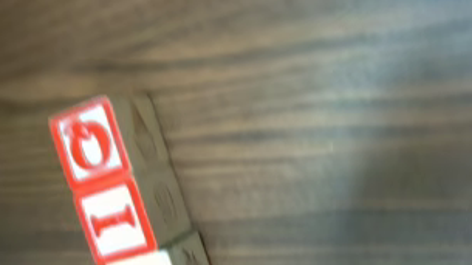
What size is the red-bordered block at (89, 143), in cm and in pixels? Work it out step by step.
Real size ≈ 2.9 cm
Opposite edges: (77, 106), (101, 179)
Size in the image = √((101 - 77)² + (179 - 106)²) = 77 px
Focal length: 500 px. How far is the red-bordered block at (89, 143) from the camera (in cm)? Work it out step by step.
Depth = focal length · real size / size in the image = 500 · 2.9 / 77 = 18.8 cm
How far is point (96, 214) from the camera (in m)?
0.19
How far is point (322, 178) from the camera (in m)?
0.19
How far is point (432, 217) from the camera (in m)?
0.18
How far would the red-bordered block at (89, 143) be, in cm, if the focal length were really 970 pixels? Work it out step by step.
Depth = focal length · real size / size in the image = 970 · 2.9 / 77 = 36.5 cm
